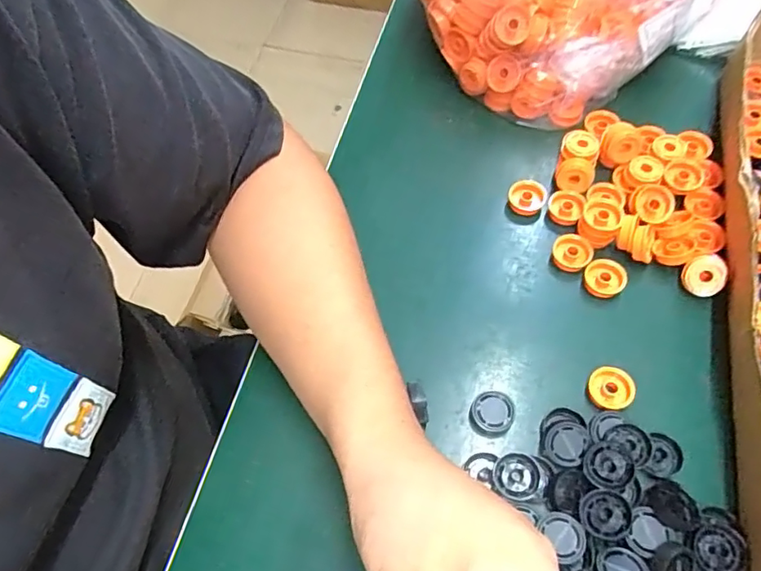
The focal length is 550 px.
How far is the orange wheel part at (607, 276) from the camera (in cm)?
36.6
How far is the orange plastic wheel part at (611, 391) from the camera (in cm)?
33.3
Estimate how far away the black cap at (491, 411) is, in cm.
33.3
